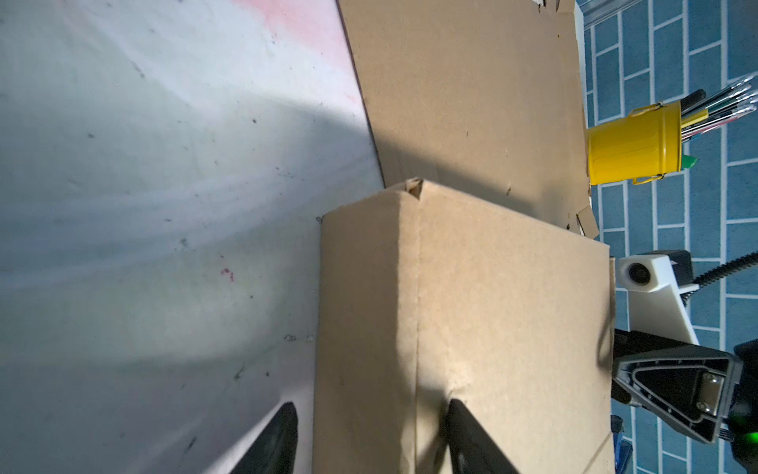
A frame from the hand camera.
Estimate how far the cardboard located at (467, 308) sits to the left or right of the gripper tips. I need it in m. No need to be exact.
Right by 0.04 metres
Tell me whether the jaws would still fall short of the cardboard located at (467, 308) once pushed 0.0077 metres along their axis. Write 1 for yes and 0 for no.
1
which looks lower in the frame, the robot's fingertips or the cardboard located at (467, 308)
The robot's fingertips
